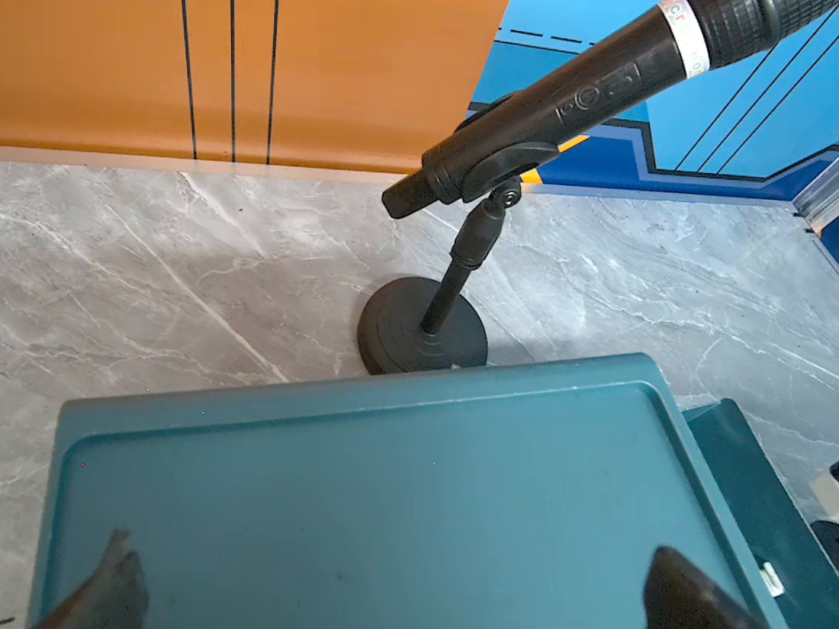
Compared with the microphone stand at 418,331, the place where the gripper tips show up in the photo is lower.
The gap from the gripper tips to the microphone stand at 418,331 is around 338 millimeters.
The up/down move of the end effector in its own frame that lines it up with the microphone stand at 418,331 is 139 millimeters down.
